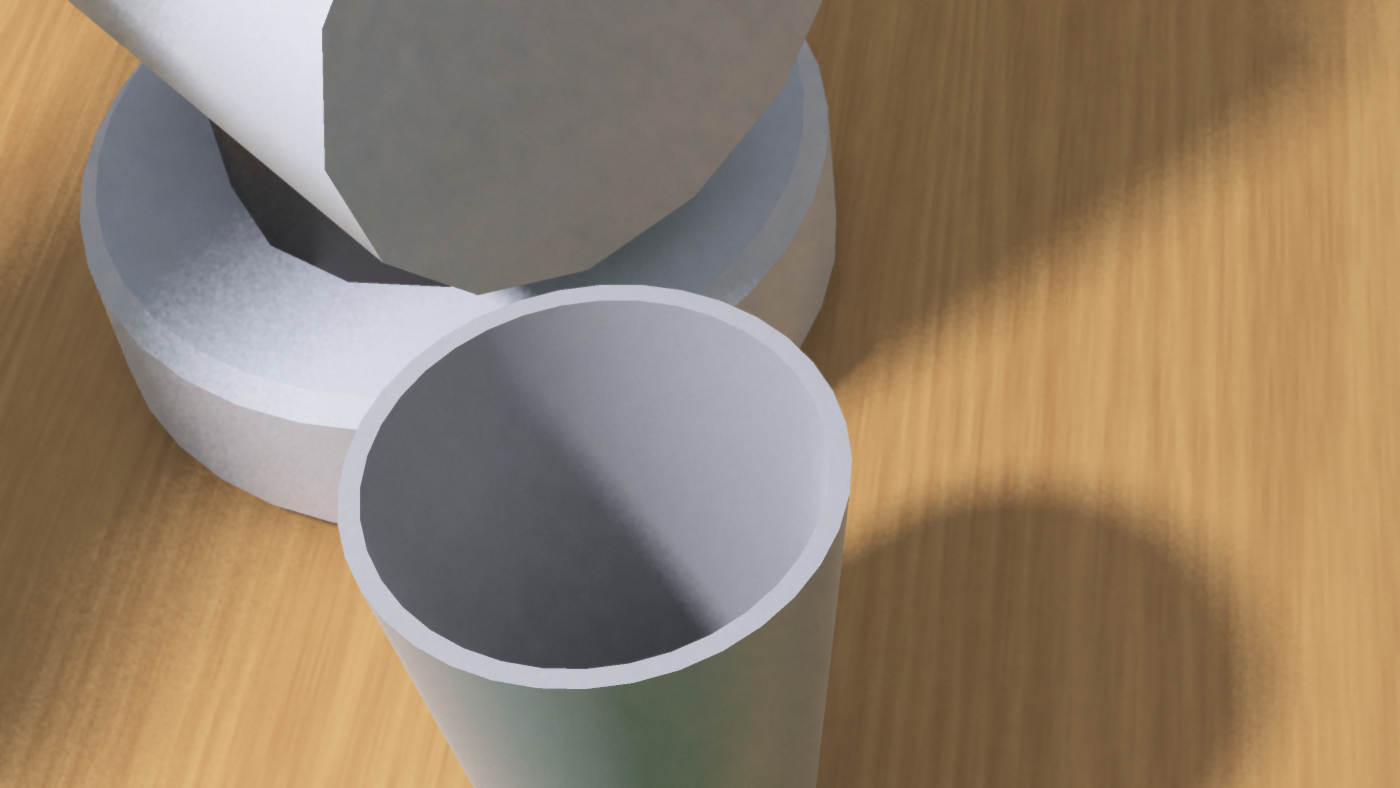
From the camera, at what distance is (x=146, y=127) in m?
0.462

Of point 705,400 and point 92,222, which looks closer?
point 705,400

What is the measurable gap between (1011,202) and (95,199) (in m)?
0.170

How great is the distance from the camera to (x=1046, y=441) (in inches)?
17.26

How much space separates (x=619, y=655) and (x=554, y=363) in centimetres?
6.3

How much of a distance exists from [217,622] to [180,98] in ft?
0.335

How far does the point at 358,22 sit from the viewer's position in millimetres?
345

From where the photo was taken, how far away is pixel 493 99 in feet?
1.221

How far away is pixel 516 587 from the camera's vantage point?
0.382 metres

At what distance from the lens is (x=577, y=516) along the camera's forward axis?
0.381 meters

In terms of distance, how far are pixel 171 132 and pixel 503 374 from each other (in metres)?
0.131

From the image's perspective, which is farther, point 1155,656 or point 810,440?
point 1155,656

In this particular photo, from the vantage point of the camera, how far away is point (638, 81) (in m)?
0.393

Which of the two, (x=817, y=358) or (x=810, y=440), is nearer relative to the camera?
(x=810, y=440)

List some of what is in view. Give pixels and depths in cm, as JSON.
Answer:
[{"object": "cup", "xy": [608, 541], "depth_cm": 38.6}]

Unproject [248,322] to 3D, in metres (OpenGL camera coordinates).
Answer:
(-0.077, 0.012, -0.427)

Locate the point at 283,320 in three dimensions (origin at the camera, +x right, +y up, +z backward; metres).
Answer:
(-0.071, 0.013, -0.427)

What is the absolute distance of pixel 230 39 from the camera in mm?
362
